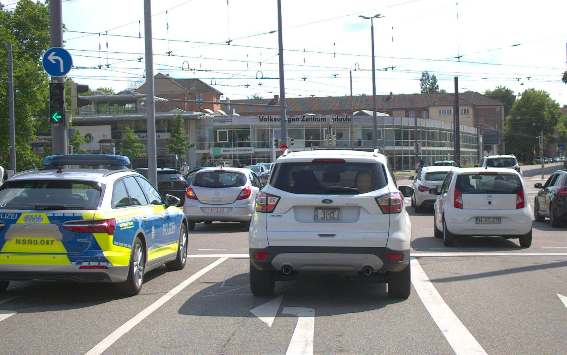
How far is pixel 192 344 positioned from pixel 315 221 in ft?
8.13

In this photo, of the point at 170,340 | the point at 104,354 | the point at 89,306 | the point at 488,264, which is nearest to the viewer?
the point at 104,354

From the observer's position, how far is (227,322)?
9828 mm

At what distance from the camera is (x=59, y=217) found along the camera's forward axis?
1052 cm

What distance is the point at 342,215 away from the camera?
10.6 metres

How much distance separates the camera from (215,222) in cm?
2373

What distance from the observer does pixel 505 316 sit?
1040 cm

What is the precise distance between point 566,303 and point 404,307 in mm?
1892

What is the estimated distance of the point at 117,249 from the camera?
35.2ft

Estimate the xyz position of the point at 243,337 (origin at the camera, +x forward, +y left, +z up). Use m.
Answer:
(9.03, 0.34, -1.44)

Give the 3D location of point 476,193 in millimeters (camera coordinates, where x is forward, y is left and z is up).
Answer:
(18183, -3504, -353)

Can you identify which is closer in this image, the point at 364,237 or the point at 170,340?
the point at 170,340

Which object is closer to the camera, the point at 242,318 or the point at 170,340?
the point at 170,340

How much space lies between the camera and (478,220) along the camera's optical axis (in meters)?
18.1

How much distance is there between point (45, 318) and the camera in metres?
10.2

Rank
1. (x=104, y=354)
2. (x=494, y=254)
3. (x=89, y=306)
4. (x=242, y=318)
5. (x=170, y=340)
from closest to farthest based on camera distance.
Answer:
(x=104, y=354) → (x=170, y=340) → (x=242, y=318) → (x=89, y=306) → (x=494, y=254)

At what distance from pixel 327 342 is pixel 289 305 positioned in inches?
97.6

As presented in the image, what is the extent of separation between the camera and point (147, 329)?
926 cm

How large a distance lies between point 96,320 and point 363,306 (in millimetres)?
2866

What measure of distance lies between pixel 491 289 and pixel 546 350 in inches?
176

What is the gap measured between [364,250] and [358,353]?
236cm

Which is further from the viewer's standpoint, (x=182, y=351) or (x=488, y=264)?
(x=488, y=264)

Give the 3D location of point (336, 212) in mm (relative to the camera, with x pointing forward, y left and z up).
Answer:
(10517, -570, -395)
